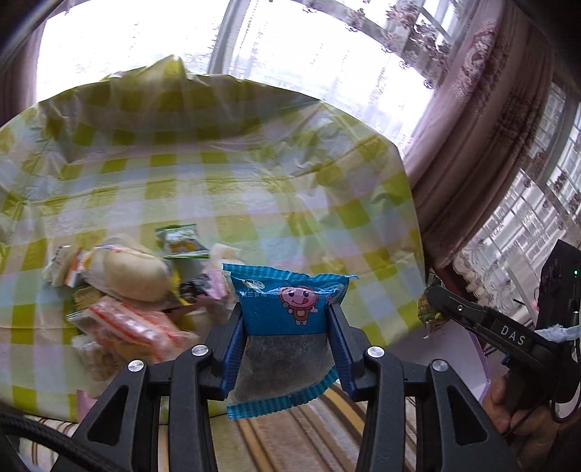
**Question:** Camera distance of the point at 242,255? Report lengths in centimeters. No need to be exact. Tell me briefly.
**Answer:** About 29 centimetres from the camera.

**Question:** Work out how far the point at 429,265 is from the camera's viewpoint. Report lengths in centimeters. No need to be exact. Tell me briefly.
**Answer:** 161 centimetres.

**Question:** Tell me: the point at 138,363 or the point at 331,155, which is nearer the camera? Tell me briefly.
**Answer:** The point at 138,363.

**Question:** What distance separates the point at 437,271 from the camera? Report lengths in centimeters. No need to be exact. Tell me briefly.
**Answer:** About 162 centimetres.

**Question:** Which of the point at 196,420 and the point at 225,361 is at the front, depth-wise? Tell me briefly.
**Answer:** Going with the point at 196,420.

